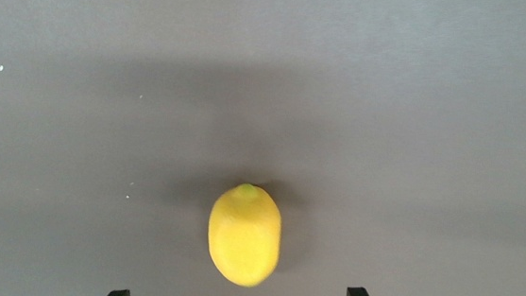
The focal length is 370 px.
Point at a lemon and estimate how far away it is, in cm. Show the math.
Position in the image: (245, 225)
Edges: (245, 183), (245, 286)
Size in pixels = 286 - 183 = 103 px
True size ≈ 8.3 cm
Distance from the camera = focal length · true size / size in pixels = 370 · 8.3 / 103 = 29.8 cm
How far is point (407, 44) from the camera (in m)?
0.28
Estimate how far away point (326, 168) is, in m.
0.31
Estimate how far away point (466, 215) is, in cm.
30.9
